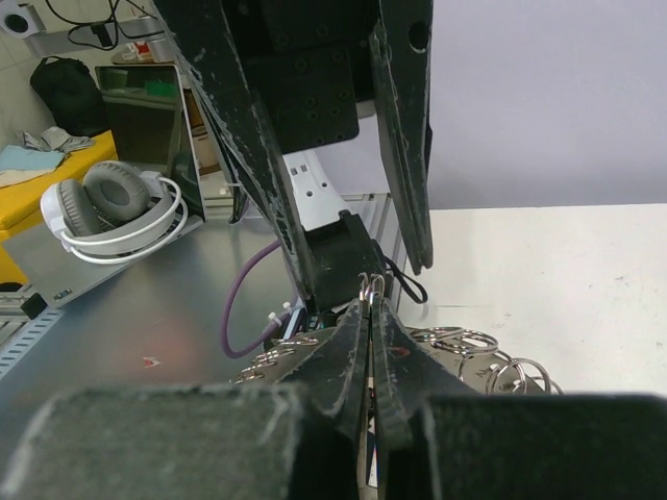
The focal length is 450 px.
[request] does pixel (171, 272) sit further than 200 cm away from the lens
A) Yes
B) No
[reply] B) No
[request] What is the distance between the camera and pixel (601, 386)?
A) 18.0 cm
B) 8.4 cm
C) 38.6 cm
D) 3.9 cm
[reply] C) 38.6 cm
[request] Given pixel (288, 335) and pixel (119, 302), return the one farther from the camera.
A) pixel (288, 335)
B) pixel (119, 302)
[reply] B) pixel (119, 302)
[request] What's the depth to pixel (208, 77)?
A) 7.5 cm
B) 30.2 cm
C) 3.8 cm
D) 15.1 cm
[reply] D) 15.1 cm
